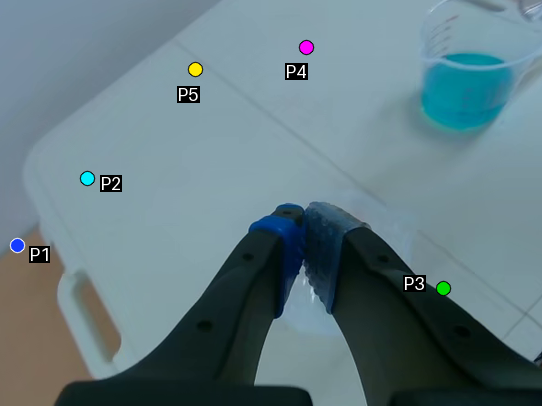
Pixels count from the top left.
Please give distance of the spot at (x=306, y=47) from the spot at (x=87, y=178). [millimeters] Roughly 309 millimeters.
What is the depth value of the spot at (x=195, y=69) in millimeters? Roughly 475 millimeters.
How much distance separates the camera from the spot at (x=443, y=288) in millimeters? Roughly 278 millimeters.
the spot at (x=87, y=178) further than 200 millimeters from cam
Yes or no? Yes.
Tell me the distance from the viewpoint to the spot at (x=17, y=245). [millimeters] Roughly 704 millimeters.
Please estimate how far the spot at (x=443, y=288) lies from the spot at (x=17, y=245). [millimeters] Roughly 761 millimeters.
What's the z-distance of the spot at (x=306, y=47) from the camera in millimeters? Roughly 444 millimeters.
